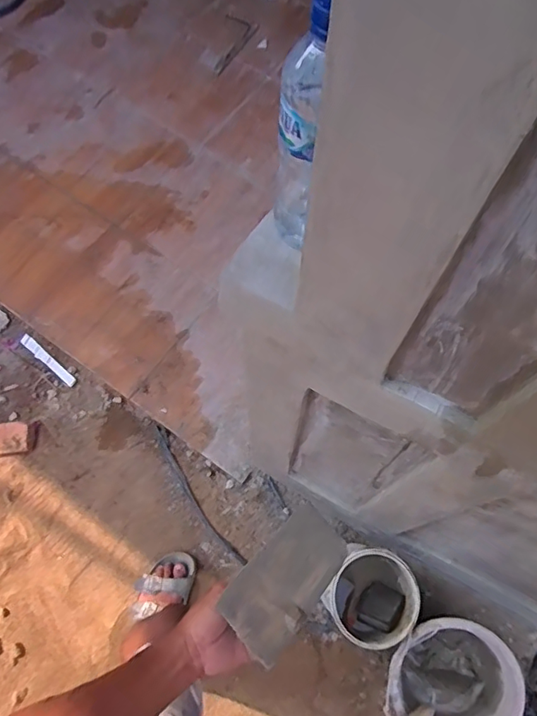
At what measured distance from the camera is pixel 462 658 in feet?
3.513

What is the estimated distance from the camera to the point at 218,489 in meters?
1.202

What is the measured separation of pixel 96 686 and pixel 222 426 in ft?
2.624

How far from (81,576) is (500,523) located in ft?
2.885

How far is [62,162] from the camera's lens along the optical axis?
1474 millimetres

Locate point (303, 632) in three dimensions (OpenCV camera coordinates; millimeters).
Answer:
(77, 604, 1112)

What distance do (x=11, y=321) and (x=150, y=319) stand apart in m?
0.384

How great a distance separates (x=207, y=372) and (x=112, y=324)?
29.9 centimetres

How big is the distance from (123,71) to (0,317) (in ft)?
2.855

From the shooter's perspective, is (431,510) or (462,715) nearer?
(431,510)

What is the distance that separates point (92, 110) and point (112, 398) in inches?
35.27

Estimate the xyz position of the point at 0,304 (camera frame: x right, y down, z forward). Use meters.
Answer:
(-0.728, -0.145, 1.371)

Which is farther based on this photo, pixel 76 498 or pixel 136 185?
pixel 136 185

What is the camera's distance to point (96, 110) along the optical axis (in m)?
1.527

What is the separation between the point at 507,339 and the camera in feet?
1.231

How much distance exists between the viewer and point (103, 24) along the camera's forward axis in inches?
64.67

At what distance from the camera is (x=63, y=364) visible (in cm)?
132.9

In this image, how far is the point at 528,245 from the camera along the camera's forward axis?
0.982 feet

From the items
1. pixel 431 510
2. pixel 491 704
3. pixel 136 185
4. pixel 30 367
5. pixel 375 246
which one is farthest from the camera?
pixel 136 185

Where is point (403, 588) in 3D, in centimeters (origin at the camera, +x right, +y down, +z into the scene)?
(28.2, 48.2, 105.8)

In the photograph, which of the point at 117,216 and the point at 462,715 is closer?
the point at 462,715

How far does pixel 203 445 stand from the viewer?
1.241 m

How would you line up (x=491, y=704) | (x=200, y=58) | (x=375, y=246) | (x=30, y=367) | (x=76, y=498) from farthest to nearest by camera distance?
(x=200, y=58)
(x=30, y=367)
(x=76, y=498)
(x=491, y=704)
(x=375, y=246)
